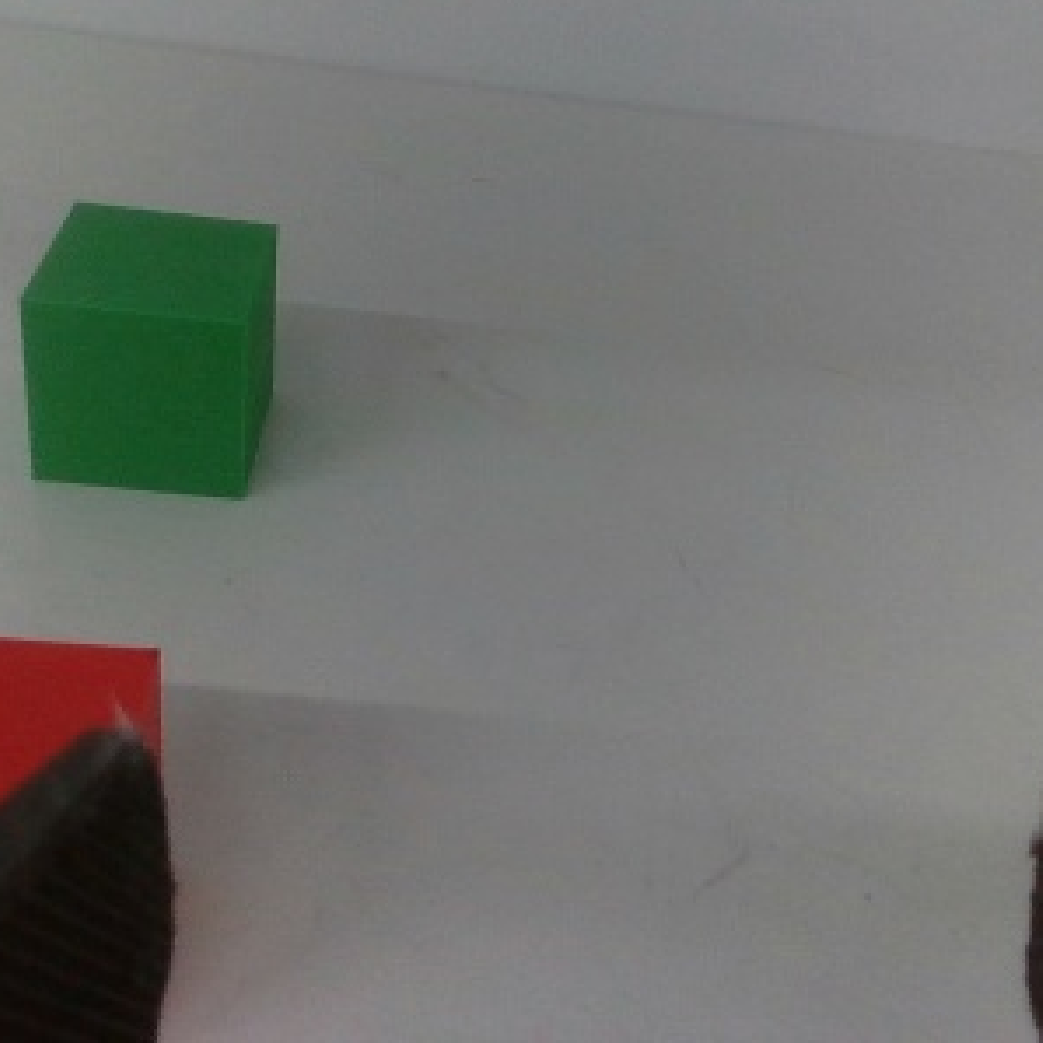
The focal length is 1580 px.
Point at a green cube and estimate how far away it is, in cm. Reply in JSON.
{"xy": [152, 288], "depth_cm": 36.3}
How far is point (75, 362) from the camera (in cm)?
36.0
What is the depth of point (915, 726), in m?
0.342
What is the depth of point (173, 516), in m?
0.373
